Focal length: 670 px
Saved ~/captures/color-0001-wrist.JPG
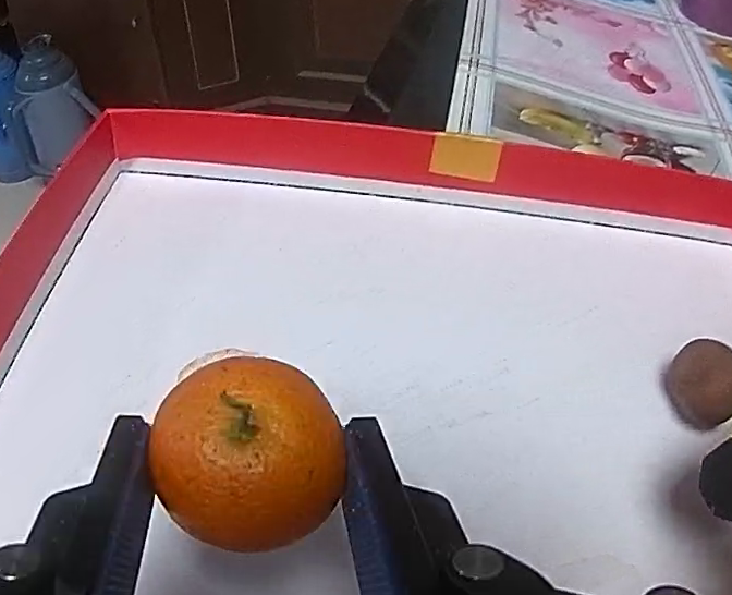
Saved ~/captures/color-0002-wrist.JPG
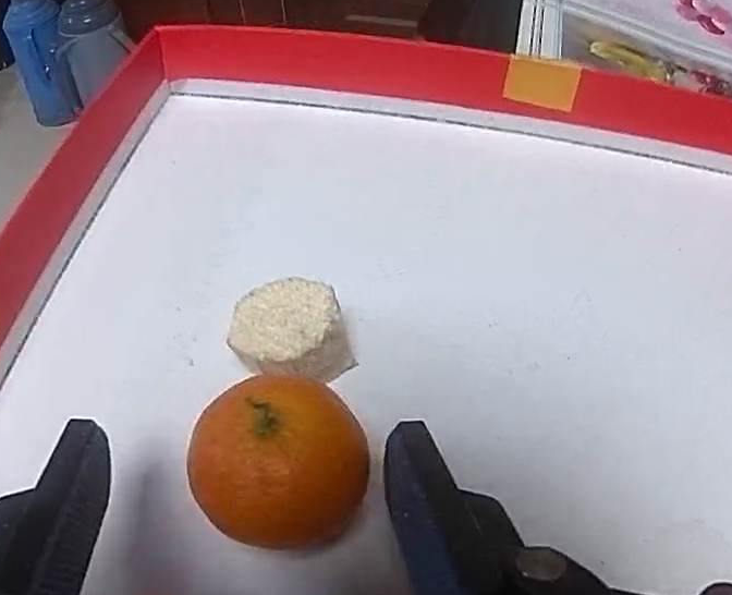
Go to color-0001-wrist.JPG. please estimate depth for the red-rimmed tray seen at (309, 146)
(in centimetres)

about 23.9 cm

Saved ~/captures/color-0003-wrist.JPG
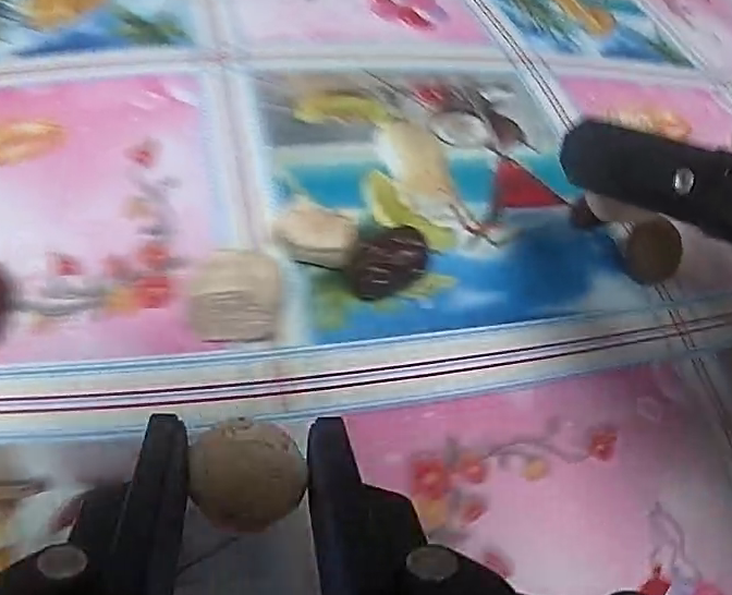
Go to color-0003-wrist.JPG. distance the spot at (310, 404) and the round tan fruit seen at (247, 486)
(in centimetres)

about 6.5 cm

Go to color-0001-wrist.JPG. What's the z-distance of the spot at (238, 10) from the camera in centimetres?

about 140.8 cm

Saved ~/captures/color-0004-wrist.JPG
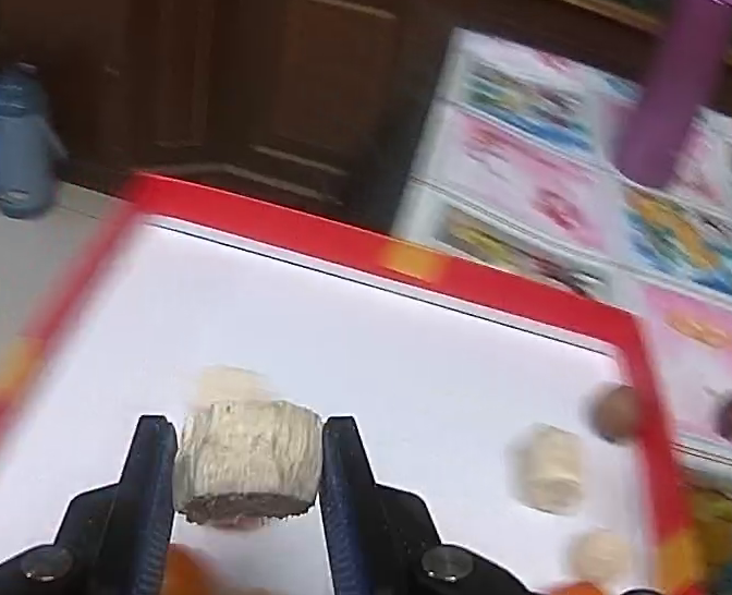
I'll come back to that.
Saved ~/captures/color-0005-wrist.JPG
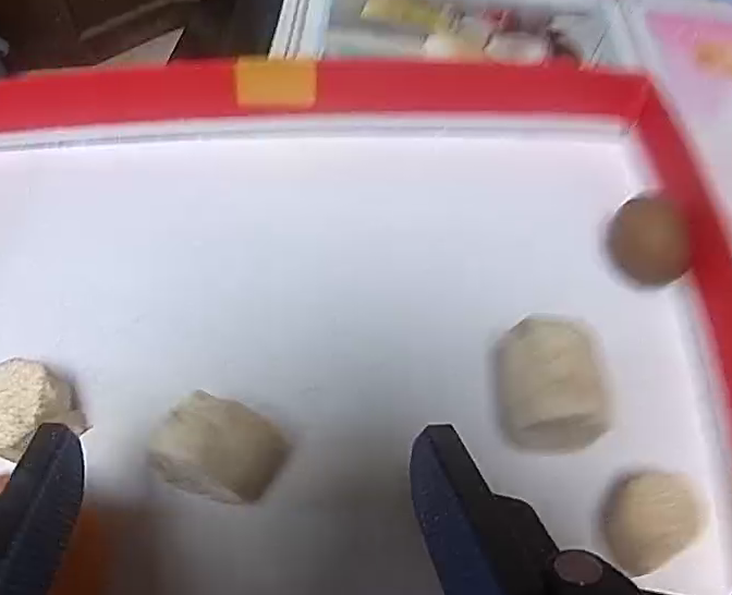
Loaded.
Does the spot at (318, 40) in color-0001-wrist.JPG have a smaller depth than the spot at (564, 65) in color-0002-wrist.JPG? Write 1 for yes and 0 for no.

0

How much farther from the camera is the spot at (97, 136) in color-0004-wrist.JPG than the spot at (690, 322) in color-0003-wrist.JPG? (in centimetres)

130.7 cm

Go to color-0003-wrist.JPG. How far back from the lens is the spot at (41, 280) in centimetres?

about 18.5 cm

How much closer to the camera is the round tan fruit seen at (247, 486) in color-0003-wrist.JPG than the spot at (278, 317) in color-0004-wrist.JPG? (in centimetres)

18.2 cm

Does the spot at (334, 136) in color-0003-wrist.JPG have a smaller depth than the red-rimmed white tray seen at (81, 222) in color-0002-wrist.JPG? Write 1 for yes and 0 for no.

0

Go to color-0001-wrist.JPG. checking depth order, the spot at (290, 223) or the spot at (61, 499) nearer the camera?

the spot at (61, 499)

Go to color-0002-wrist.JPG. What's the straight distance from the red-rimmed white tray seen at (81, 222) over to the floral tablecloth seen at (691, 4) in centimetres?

about 33.7 cm

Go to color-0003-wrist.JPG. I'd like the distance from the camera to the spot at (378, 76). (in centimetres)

about 27.5 cm

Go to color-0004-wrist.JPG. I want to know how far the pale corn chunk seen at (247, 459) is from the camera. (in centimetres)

about 11.0 cm

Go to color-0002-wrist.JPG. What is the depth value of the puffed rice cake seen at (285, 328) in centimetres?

about 14.8 cm

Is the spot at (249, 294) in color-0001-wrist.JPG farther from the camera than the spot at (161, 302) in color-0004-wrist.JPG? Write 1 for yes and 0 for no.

0

